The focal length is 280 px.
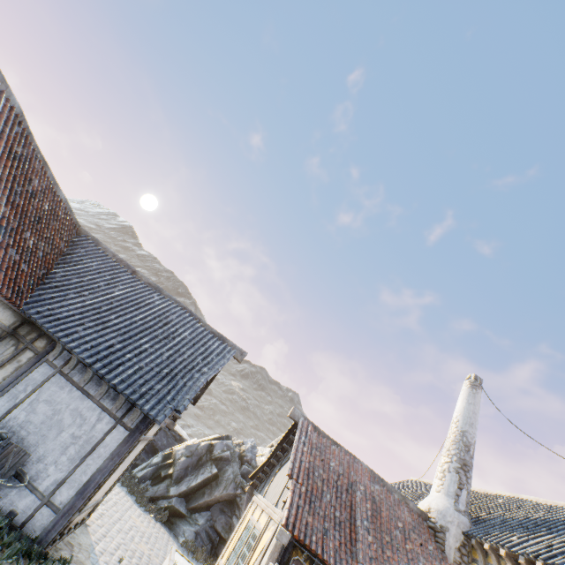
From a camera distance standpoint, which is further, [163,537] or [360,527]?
[163,537]

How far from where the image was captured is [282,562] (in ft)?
21.7

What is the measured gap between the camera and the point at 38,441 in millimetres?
6262

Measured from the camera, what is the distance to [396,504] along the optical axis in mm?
9586

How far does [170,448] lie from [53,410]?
12.3 meters

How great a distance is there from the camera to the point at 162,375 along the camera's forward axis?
729 centimetres

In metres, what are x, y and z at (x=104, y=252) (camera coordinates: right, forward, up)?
(-6.45, 10.25, 1.11)

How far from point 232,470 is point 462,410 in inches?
460

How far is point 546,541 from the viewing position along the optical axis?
26.1 feet

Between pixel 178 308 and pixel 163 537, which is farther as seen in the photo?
pixel 163 537

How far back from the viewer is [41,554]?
18.0ft

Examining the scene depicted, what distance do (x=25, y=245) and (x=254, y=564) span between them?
9612mm

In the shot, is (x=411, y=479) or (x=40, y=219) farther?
(x=411, y=479)

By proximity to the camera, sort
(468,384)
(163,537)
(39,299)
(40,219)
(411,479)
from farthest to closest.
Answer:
(411,479)
(468,384)
(163,537)
(40,219)
(39,299)

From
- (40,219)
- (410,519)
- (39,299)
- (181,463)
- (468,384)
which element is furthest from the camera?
(181,463)

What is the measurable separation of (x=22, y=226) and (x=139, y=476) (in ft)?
44.8

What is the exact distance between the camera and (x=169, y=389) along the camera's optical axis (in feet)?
23.2

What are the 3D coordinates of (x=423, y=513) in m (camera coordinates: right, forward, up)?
(4.89, 9.82, -8.03)

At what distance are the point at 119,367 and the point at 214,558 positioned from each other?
11.2 meters

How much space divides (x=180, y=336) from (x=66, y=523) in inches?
183

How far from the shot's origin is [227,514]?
13617 mm

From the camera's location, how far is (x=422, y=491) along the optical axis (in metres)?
14.6

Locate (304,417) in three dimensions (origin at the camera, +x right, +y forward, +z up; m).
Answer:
(0.78, 10.24, -4.88)
